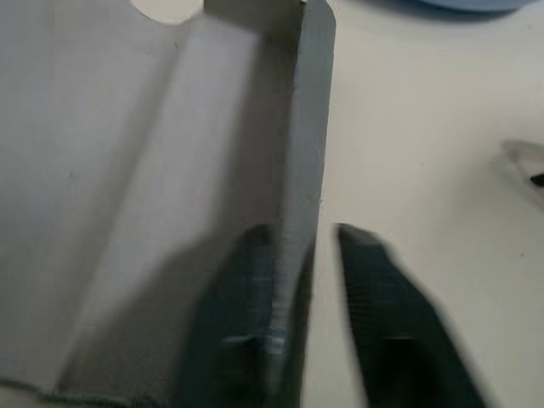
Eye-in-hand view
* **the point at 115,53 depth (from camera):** 14 centimetres
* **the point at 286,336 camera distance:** 8 centimetres
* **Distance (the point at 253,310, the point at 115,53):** 13 centimetres
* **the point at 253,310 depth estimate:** 7 centimetres
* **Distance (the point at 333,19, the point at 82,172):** 12 centimetres
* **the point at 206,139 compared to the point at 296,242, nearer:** the point at 296,242
